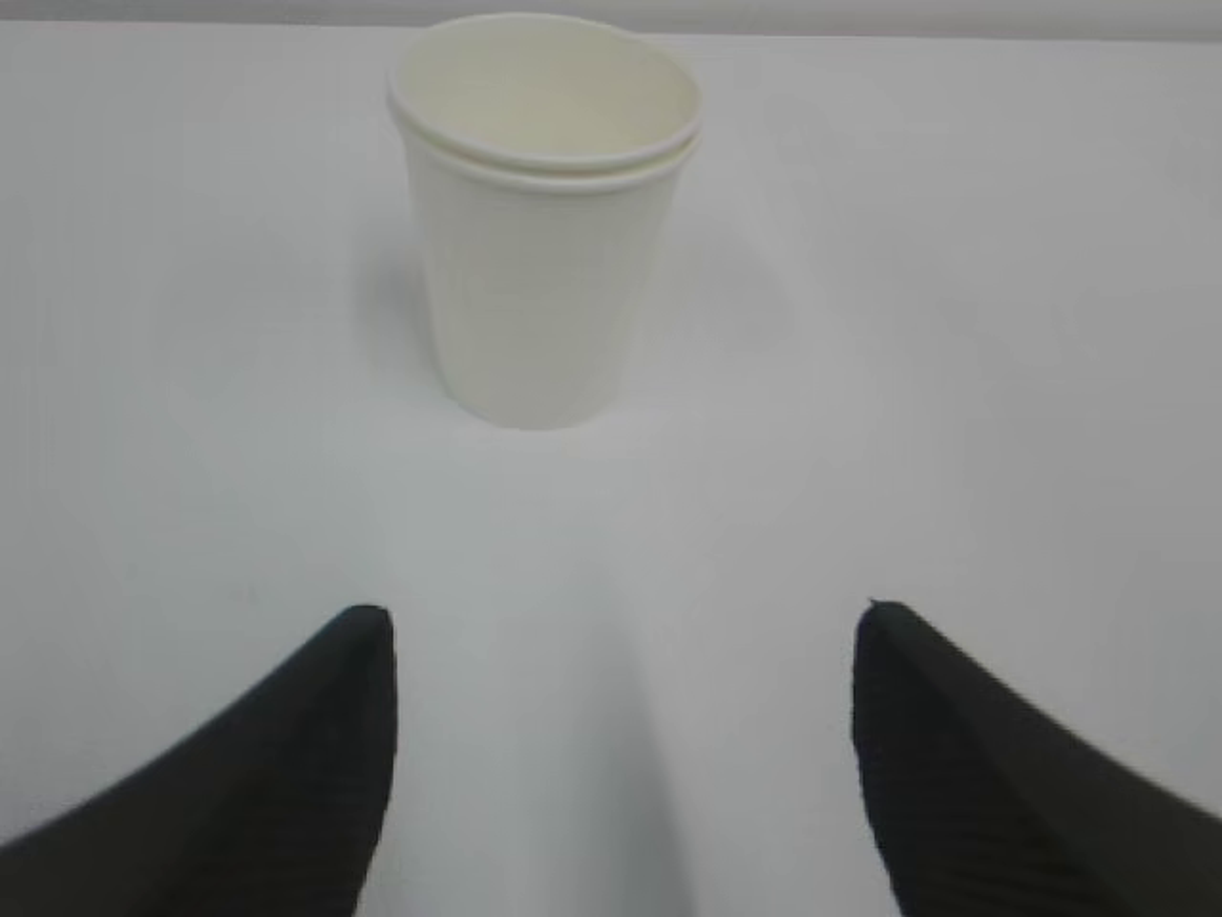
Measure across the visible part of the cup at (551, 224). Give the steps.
Physical span ≈ 6.2 cm
Edge pixels: (407, 176), (653, 258)
Span in pixels = √((653 − 407)² + (258 − 176)²) = 259 px
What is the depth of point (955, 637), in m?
0.223
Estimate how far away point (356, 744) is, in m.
0.102
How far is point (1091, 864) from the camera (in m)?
0.067
